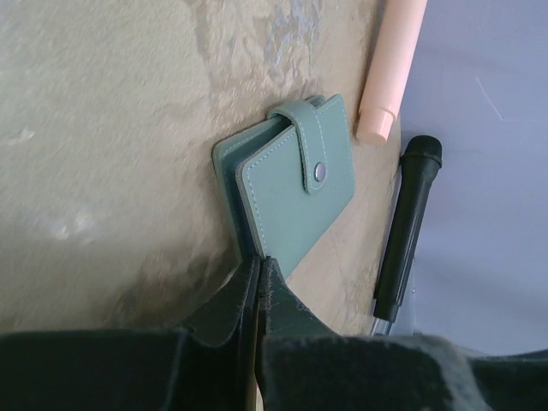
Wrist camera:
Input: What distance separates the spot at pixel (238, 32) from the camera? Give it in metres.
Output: 0.137
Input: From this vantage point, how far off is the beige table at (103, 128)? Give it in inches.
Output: 3.7
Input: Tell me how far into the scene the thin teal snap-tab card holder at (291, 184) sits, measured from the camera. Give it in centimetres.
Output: 15.1
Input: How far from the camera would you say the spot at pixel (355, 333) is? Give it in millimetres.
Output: 341
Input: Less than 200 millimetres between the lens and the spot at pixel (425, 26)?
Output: No.
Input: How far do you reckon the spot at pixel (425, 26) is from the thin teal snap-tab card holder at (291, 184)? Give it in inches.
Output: 12.5
